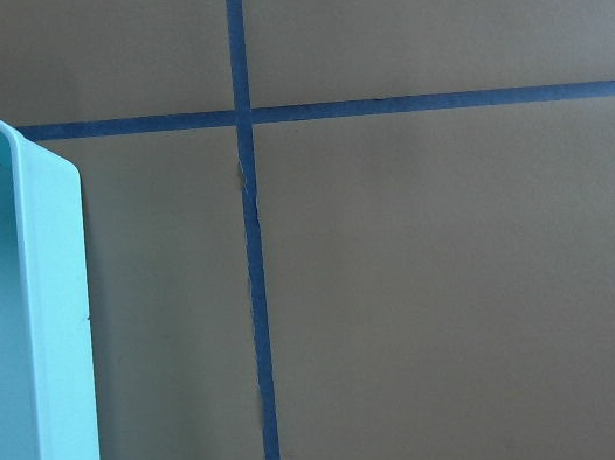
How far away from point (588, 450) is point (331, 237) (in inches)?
9.08

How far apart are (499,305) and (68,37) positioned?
33.3 cm

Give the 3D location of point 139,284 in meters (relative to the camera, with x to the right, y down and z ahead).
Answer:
(-0.110, 0.036, 0.352)

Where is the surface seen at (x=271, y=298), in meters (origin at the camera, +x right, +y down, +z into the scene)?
(-0.024, 0.045, 0.358)

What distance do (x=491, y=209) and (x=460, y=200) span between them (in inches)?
0.88

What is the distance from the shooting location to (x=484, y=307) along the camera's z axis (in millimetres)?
366

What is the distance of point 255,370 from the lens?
35.9cm

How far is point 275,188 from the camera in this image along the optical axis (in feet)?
1.167

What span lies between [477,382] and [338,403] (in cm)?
9.5

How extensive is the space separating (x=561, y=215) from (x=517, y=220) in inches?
1.21

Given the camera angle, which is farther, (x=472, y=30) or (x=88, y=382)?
(x=472, y=30)

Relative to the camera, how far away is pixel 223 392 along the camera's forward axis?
1.175ft

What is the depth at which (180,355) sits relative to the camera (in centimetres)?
35.6

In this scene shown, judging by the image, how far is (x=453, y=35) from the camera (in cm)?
35.9

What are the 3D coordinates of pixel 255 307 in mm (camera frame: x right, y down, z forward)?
(-35, 52, 358)

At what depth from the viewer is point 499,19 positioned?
14.19 inches

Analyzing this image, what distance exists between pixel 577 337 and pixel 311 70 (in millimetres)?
254

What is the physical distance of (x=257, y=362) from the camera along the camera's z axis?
1.177 feet

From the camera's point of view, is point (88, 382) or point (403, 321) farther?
point (403, 321)

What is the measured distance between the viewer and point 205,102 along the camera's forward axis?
0.351 metres
